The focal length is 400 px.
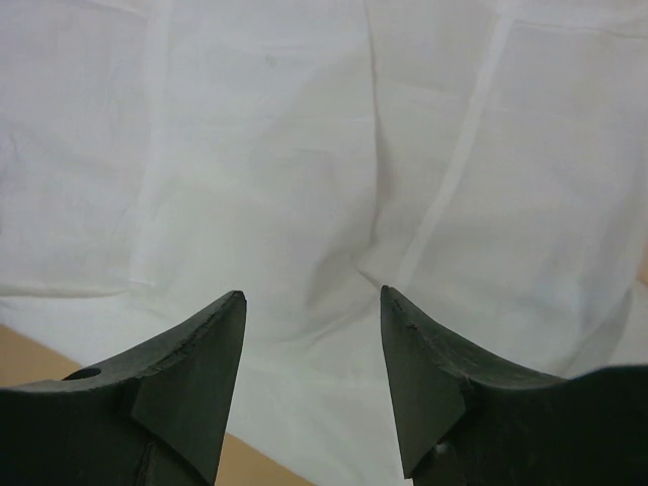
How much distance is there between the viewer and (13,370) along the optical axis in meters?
0.397

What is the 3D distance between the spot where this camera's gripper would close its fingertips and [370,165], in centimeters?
12.9

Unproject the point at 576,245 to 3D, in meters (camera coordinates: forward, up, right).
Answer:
(0.218, 0.000, 0.138)

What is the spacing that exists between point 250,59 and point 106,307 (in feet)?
0.778

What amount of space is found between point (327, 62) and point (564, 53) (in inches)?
5.32

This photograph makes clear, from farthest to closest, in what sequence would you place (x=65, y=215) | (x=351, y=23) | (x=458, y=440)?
(x=65, y=215) > (x=351, y=23) > (x=458, y=440)

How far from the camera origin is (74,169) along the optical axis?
0.338m

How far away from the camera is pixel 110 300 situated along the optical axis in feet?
1.115

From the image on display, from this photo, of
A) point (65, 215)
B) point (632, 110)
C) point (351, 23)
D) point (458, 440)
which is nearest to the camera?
point (458, 440)

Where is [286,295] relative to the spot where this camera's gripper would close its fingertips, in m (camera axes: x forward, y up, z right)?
(0.131, -0.015, -0.023)

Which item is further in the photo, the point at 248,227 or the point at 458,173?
the point at 248,227

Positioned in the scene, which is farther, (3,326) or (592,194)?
(3,326)

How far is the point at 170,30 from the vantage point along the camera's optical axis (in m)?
0.297

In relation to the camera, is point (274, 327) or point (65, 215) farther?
point (65, 215)

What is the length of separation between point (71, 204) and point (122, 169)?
6.5cm

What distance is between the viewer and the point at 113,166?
1.061ft

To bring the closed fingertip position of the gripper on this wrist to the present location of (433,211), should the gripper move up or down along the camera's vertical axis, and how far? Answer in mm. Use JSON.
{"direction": "up", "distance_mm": 40}

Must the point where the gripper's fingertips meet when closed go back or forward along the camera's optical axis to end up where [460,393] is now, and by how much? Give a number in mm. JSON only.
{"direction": "back", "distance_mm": 89}

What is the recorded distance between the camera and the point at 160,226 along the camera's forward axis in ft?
1.022

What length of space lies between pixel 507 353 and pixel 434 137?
0.135 meters

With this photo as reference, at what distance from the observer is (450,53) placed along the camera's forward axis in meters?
0.231

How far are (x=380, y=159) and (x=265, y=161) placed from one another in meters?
0.080

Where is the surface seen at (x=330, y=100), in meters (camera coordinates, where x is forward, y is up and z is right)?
(0.257, 0.094, 0.003)

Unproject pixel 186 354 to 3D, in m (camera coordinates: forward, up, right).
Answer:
(0.087, -0.024, -0.031)

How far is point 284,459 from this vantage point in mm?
296

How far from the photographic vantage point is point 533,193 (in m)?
0.223

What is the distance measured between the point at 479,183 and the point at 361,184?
0.230 feet
